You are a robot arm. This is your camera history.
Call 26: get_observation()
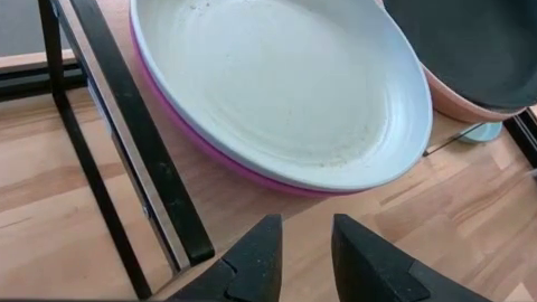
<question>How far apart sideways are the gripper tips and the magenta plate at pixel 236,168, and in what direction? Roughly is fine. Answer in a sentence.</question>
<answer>Seen from the wrist camera, the magenta plate at pixel 236,168 is offset from the fingertips by 3cm left.</answer>
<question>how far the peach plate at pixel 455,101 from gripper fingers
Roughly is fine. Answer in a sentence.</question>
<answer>The peach plate at pixel 455,101 lies roughly 24cm from the fingertips.</answer>
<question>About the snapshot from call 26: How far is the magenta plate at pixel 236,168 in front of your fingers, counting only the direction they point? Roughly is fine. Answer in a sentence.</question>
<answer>Counting only the direction the gripper points, the magenta plate at pixel 236,168 is ahead of the jaw tips by 7cm.</answer>
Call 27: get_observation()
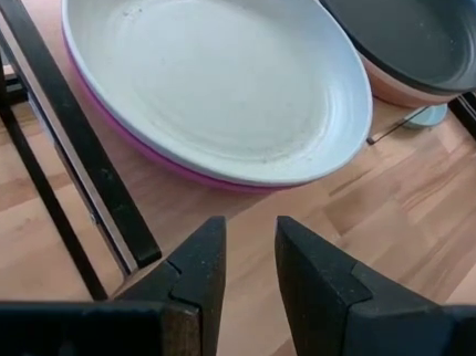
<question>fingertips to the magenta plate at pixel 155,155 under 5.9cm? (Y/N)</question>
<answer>N</answer>
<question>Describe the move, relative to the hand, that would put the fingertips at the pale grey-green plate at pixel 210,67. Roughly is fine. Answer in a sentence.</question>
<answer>For the tool tip to get to the pale grey-green plate at pixel 210,67, move it 2cm left, 4cm up and 15cm forward.</answer>
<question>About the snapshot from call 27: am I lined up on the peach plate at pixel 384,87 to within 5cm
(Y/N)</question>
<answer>N</answer>
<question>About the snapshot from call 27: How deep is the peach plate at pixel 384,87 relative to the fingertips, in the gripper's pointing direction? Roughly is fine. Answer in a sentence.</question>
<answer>The forward distance from the fingertips along the gripper's axis to the peach plate at pixel 384,87 is 21cm.</answer>
